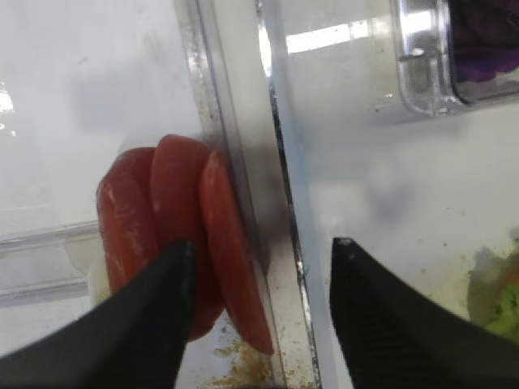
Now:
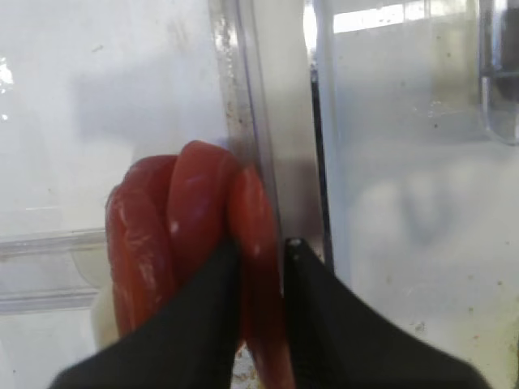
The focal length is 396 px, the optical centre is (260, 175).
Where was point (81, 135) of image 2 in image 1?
[70, 137]
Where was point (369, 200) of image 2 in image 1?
[326, 179]
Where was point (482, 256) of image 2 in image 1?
[425, 222]
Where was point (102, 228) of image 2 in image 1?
[93, 220]
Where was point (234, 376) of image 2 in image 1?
[217, 352]
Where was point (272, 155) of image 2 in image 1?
[240, 145]
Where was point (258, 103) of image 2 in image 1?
[225, 100]
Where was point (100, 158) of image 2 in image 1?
[88, 157]
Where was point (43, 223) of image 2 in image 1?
[38, 219]
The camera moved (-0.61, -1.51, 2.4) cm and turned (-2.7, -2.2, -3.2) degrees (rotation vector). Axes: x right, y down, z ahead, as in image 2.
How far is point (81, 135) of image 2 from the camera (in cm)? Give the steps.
Match in image 1: (70, 137)
Lens distortion: small
With the camera's turn undone = (70, 137) rotated by (2.7, 2.2, 3.2) degrees = (90, 109)
Disparity in y = 109 − 135 = -26 px
Pixels from centre = 109 − 175 = -66 px
Depth = (focal length × move down − pixels from centre × move ahead) / disparity = (396 × (-1.51) − (-66) × 2.4) / (-26) = (-597.96 − (-158.4)) / (-26) = -439.56 / (-26) = 16.9 cm
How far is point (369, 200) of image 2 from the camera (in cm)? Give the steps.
Match in image 1: (326, 179)
Lens distortion: small
With the camera's turn undone = (326, 179) rotated by (2.7, 2.2, 3.2) degrees = (342, 164)
Disparity in y = 164 − 200 = -36 px
Pixels from centre = 164 − 175 = -11 px
Depth = (focal length × move down − pixels from centre × move ahead) / disparity = (396 × (-1.51) − (-11) × 2.4) / (-36) = (-597.96 − (-26.4)) / (-36) = -571.56 / (-36) = 15.9 cm
